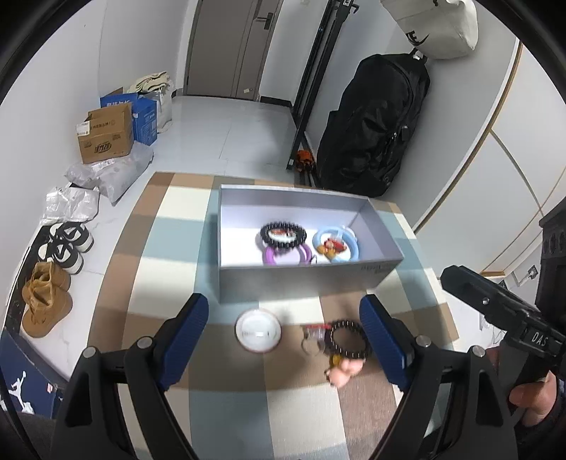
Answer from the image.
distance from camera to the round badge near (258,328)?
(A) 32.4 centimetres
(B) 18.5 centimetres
B
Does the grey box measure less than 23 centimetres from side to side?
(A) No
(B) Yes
B
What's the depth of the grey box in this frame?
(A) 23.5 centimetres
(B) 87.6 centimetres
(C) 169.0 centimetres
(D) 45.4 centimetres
A
